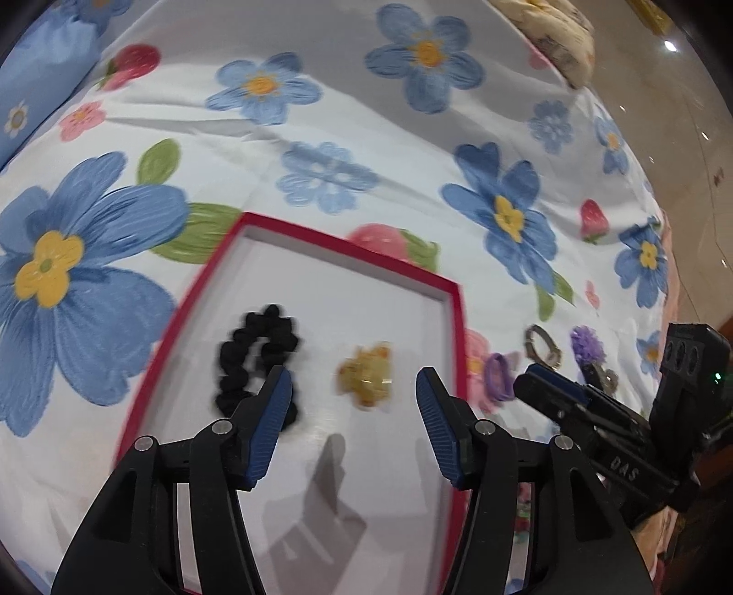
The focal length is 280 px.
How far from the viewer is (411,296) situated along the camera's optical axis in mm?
264

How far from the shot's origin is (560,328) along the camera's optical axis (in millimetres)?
340

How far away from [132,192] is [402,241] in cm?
27.9

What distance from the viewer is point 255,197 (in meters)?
0.257

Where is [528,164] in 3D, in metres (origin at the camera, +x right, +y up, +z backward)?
(0.314, 0.245, -0.393)

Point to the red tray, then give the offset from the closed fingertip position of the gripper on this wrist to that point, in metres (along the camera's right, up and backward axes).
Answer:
[451, 293], offset (0.095, 0.043, -0.132)

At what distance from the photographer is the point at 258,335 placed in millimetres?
178

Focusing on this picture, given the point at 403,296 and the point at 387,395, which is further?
the point at 403,296

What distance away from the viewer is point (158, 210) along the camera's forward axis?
0.648 feet

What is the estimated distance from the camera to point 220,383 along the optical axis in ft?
0.497

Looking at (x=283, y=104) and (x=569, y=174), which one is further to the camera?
(x=569, y=174)

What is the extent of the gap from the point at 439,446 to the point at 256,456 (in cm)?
5.7

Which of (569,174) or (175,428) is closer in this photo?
(175,428)

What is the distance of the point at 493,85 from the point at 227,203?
1.360 ft

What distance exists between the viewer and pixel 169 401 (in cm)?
14.3

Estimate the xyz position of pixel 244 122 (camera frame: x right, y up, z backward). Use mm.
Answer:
(-125, 205, -260)

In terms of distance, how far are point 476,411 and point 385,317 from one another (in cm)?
11.7

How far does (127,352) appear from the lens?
0.466 feet
